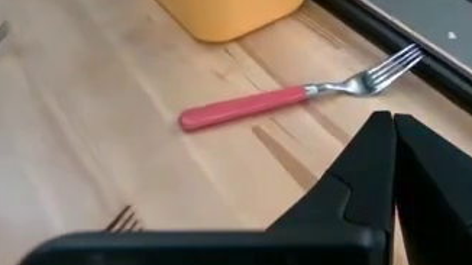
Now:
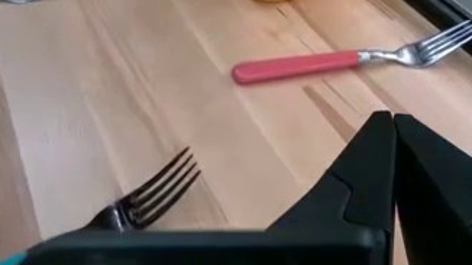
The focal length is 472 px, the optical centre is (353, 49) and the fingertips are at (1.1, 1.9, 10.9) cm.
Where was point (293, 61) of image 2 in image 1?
[241, 102]
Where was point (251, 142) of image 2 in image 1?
[198, 190]
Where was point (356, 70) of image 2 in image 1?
[305, 104]
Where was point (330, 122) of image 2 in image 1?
[280, 161]
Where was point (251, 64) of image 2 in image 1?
[198, 109]
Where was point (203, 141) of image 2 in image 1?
[148, 194]
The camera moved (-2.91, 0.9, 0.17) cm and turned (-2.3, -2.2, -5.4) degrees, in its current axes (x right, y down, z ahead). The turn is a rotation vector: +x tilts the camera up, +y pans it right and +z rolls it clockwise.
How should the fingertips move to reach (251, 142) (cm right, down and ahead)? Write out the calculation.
Match in image 1: (198, 190)
Lens distortion: small
With the camera's turn undone = (198, 190) rotated by (2.3, 2.2, 5.4) degrees = (208, 154)
Shift in x = 208 - 251 = -43 px
Pixels from centre = 208 - 353 = -145 px
Depth = (focal length · move right - pixels from centre · move ahead) / shift = (472 · (-2.91) - (-145) · 0.17) / (-43) = (-1373.52 - (-24.65)) / (-43) = -1348.87 / (-43) = 31.4 cm
Right of the camera = (x - centre x) · depth / focal length = (251 - 353) · 31.4 / 472 = -6.8 cm
Down from the camera = (y - centre y) · depth / focal length = (142 - 49) · 31.4 / 472 = 6.2 cm
Offset = (right, down, depth) - fingertips = (-6.8, 6.2, 31.4) - (1.1, 1.9, 10.9) = (-7.9, 4.3, 20.5) cm
Between the fingers? no
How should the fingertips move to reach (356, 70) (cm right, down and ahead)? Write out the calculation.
Match in image 1: (305, 104)
Lens distortion: small
With the camera's turn undone = (305, 104) rotated by (2.3, 2.2, 5.4) degrees = (319, 81)
Shift in x = 319 - 356 = -37 px
Pixels from centre = 319 - 353 = -34 px
Depth = (focal length · move right - pixels from centre · move ahead) / shift = (472 · (-2.91) - (-34) · 0.17) / (-37) = (-1373.52 - (-5.78)) / (-37) = -1367.74 / (-37) = 37.0 cm
Right of the camera = (x - centre x) · depth / focal length = (356 - 353) · 37.0 / 472 = 0.2 cm
Down from the camera = (y - centre y) · depth / focal length = (70 - 49) · 37.0 / 472 = 1.6 cm
Offset = (right, down, depth) - fingertips = (0.2, 1.6, 37.0) - (1.1, 1.9, 10.9) = (-0.9, -0.3, 26.1) cm
Between the fingers? no
